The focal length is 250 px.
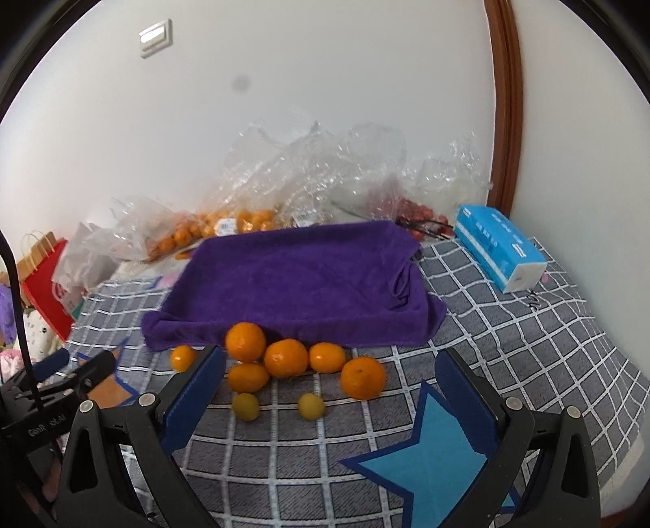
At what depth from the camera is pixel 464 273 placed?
1.057 feet

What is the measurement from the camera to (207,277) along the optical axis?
365 mm

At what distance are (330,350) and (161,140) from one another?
57.6 cm

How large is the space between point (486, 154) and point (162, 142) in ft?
2.547

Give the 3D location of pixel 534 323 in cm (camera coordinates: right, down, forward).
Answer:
(26.1, 5.9, 23.7)

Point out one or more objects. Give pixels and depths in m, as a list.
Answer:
- blue tissue pack [500,252]: 0.284 m
- purple towel-covered tray [293,280]: 0.352 m

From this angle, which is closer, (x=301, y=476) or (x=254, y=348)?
(x=301, y=476)

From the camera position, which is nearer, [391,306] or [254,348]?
[254,348]

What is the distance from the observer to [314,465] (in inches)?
6.33

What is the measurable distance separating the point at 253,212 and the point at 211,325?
0.277m

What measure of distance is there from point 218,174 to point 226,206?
0.069 metres

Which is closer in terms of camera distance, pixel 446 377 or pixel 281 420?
pixel 446 377

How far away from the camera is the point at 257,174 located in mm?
443

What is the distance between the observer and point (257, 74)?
0.366 meters

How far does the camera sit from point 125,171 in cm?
43.9

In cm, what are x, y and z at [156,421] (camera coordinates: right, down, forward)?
(-5.4, 4.6, 5.5)

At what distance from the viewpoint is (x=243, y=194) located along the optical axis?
17.79 inches

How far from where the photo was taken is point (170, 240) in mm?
457
